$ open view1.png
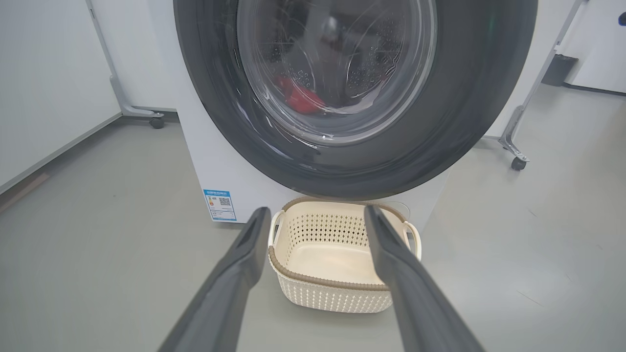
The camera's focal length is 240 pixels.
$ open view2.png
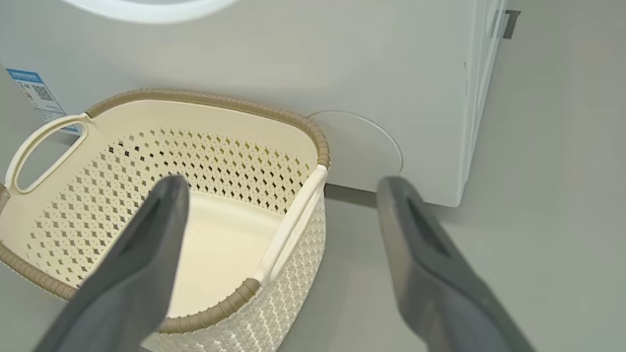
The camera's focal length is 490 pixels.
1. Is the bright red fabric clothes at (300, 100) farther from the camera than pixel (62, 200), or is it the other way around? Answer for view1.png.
It would be pixel (62, 200).
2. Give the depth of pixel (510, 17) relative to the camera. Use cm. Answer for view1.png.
23.4 centimetres, roughly.
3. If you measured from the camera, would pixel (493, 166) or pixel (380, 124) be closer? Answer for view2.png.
Pixel (380, 124).
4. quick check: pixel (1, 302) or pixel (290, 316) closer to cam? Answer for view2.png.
It's pixel (290, 316).
